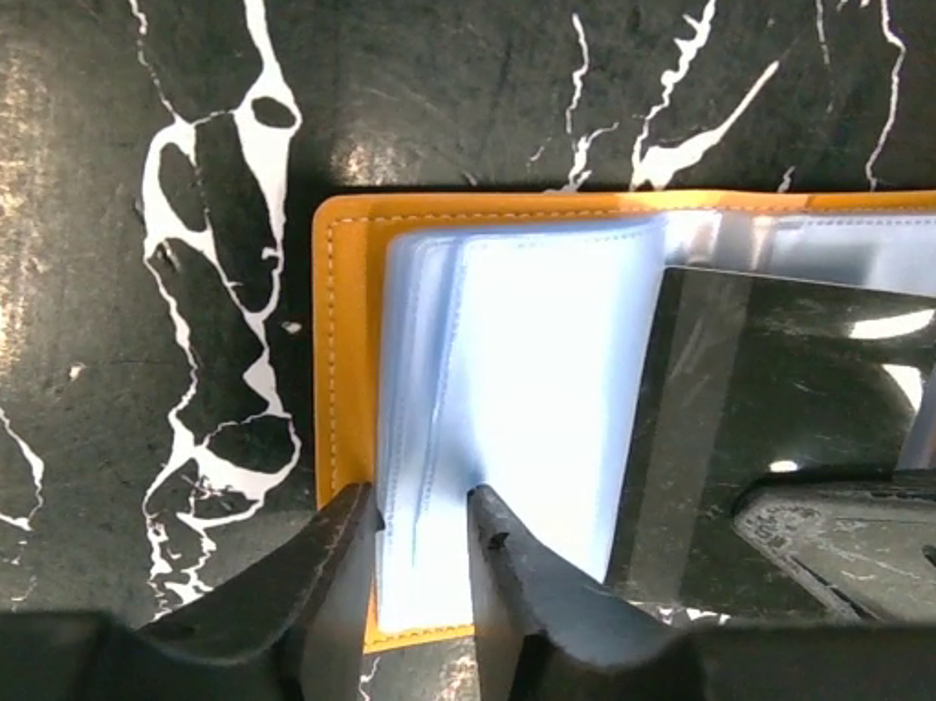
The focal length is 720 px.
- Relative to the gripper, is the orange cover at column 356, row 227 on the left? True or false?
= true
- How much more forward travel do the fingers need to be level with the orange cover (inches)?
= 0.9
